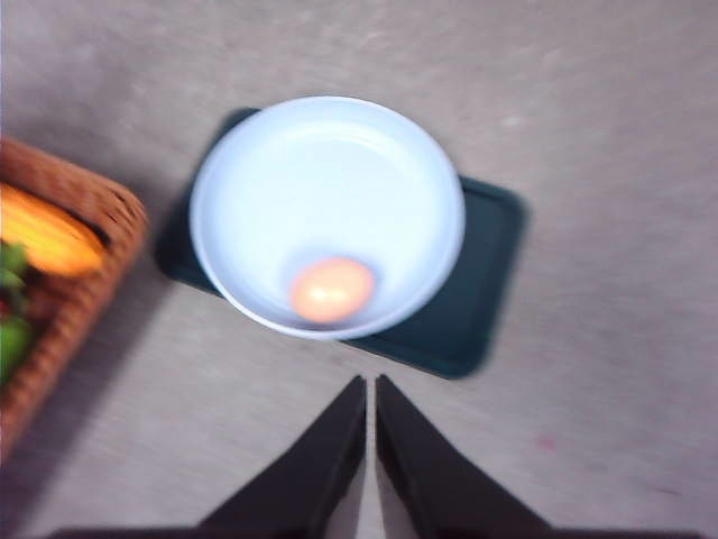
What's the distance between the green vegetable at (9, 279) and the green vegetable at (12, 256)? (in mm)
15
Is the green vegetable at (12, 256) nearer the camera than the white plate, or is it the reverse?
green vegetable
